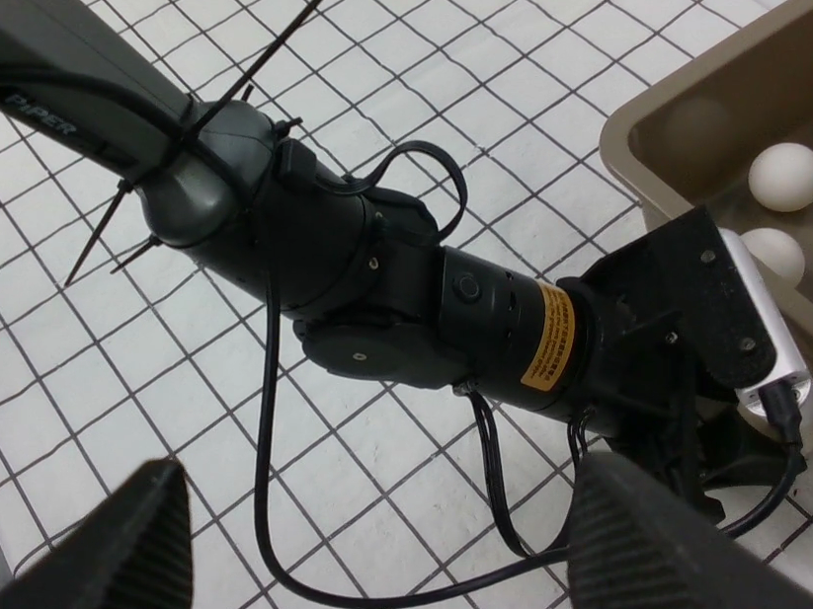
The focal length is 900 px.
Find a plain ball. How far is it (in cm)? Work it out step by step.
Position in the image: (787, 169)
Endpoints: (786, 143), (786, 211)
Size in pixels = 211 - 143 = 68 px
Physical size ≈ 3.6 cm
Distance = focal length · physical size / size in pixels = 900 · 3.6 / 68 = 47.6 cm
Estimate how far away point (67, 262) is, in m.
0.51
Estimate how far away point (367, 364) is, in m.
0.32
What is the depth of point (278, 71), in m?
0.60
